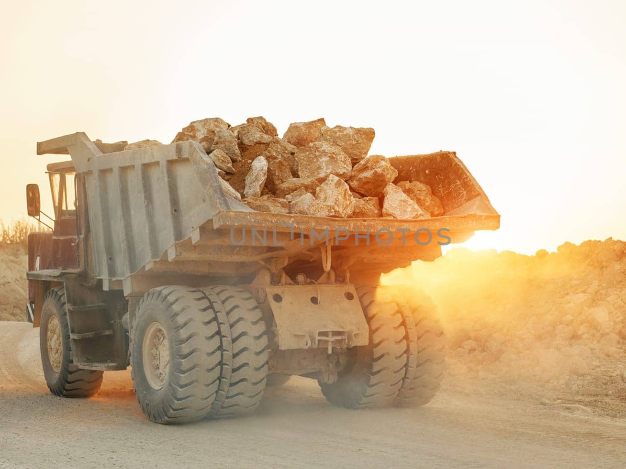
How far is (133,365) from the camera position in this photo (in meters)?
8.08

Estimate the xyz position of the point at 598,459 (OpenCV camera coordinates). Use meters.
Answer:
(2.22, 1.75, 6.16)

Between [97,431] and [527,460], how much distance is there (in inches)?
149

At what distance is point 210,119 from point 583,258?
7979mm

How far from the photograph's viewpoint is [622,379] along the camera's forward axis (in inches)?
392

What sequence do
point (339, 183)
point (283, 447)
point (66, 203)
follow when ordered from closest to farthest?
1. point (283, 447)
2. point (339, 183)
3. point (66, 203)

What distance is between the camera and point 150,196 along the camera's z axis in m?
8.07

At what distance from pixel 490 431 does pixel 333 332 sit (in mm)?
1717

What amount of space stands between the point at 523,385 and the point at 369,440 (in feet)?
14.2

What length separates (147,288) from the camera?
8411 millimetres

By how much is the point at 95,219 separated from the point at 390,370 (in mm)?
3853

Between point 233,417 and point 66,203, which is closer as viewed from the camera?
point 233,417

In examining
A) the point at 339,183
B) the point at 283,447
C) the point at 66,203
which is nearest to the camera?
the point at 283,447

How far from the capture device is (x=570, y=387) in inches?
399

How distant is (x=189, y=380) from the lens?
7.23 m

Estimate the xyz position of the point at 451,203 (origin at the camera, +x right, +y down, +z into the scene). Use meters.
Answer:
(1.46, -0.33, 8.40)

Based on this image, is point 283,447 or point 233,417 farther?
point 233,417

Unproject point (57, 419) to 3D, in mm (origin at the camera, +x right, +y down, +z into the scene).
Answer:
(-2570, 1861, 8165)

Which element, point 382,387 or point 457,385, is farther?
point 457,385

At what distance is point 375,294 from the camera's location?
8265 mm

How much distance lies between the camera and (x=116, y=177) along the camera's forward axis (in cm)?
867

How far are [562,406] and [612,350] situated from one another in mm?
2366

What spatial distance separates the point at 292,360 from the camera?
794cm
